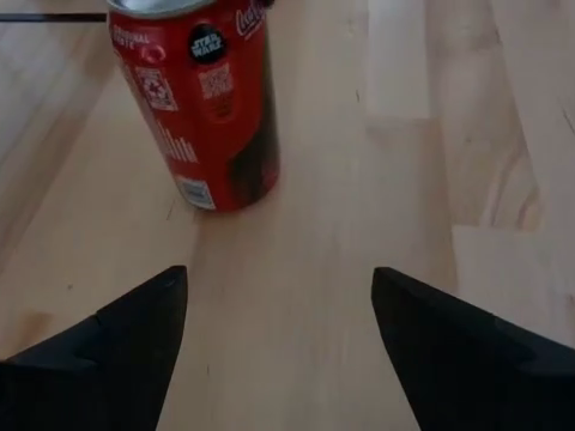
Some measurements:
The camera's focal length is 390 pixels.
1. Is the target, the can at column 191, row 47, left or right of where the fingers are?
left
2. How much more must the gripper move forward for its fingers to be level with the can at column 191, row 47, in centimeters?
5.5 centimeters
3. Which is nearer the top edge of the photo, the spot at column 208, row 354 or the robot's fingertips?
the robot's fingertips
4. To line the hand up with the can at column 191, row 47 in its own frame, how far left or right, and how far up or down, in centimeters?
left by 3.1 centimeters, up by 6.6 centimeters
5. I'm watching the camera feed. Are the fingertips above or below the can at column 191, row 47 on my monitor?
below
